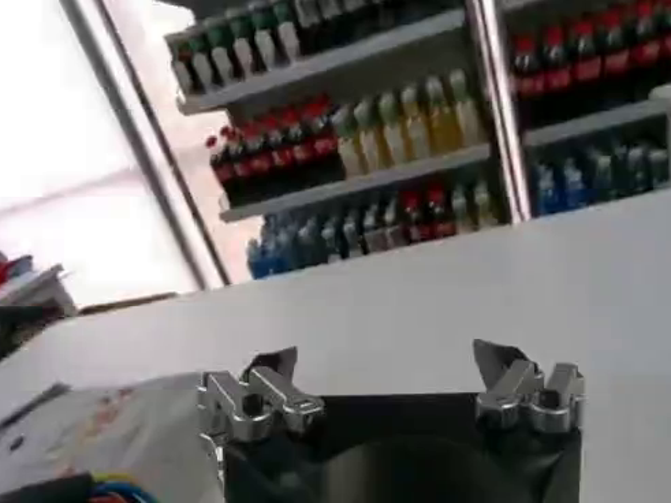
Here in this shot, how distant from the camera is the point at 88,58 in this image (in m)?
2.10

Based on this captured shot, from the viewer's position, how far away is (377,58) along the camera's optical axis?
1541 mm

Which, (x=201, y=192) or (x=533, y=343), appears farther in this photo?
(x=201, y=192)

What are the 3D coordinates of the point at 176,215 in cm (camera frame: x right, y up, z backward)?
(-79.1, 18.1, -235.5)

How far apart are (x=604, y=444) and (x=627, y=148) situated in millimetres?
1242

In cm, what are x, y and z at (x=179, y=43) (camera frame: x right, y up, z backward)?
(-46.3, 62.4, -140.6)

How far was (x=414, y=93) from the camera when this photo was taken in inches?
50.60

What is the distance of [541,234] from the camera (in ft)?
1.75

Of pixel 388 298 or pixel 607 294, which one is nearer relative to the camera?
pixel 607 294

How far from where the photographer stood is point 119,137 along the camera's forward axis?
7.484 ft

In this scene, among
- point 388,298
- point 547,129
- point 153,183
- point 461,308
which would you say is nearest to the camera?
point 461,308

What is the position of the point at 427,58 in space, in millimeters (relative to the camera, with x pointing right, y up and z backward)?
(311, 651, -1511)

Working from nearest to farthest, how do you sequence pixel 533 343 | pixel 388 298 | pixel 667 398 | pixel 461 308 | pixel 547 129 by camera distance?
1. pixel 667 398
2. pixel 533 343
3. pixel 461 308
4. pixel 388 298
5. pixel 547 129

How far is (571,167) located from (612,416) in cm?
119.2

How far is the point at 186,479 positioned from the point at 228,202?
1.28 metres

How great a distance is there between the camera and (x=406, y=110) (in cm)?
128.6

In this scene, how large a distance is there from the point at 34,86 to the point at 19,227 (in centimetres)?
82.4

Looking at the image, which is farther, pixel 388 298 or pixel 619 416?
pixel 388 298

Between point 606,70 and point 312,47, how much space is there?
0.80 metres

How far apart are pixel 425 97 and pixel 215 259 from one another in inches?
32.72

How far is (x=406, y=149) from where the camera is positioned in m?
1.32

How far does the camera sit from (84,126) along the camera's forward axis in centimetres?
230.2

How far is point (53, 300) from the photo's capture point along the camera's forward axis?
4.370ft
